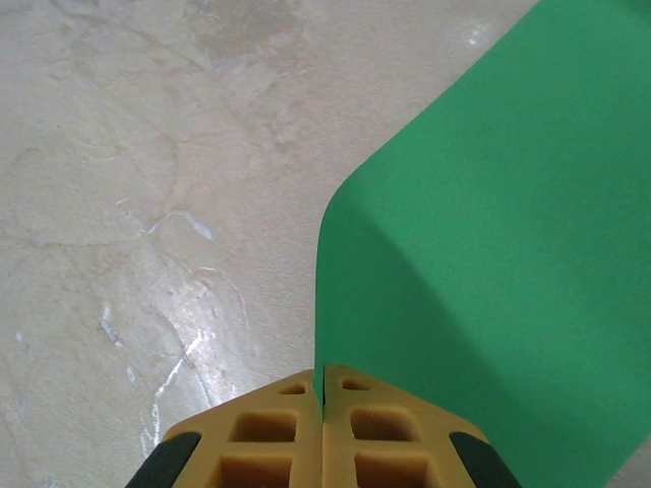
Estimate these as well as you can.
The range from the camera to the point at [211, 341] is 5.0 inches.
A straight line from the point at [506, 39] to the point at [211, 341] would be 5.5 inches long.
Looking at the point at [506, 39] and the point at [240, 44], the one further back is the point at [240, 44].
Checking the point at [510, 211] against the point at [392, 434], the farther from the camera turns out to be the point at [510, 211].
